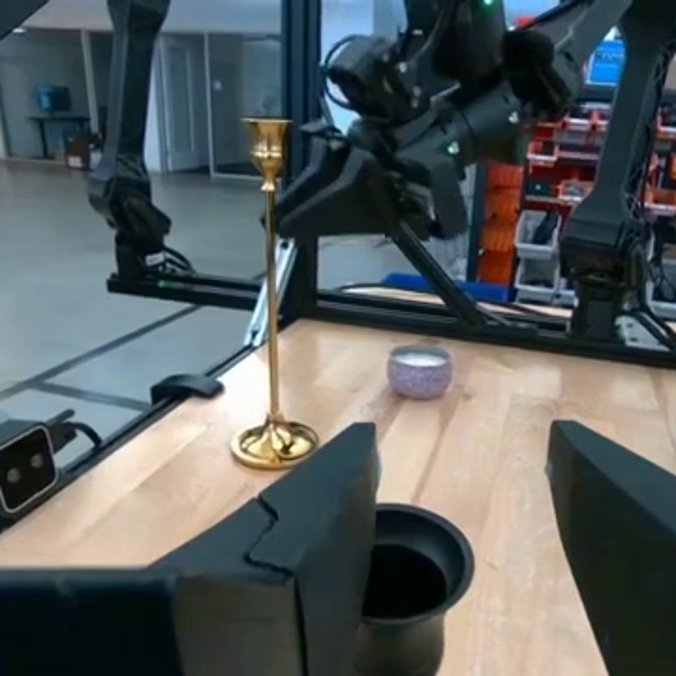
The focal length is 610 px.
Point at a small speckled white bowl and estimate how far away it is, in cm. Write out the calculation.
Location: (419, 363)
Edge pixels: (387, 372), (451, 372)
Size in the image = 451 - 387 = 64 px
True size ≈ 6.0 cm
Distance = focal length * true size / size in the image = 610 * 6.0 / 64 = 57.2 cm
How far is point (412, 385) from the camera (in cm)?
56.3
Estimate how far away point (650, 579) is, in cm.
7.1
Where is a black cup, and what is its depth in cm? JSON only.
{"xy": [423, 562], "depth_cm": 12.1}
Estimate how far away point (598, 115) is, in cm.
211.5
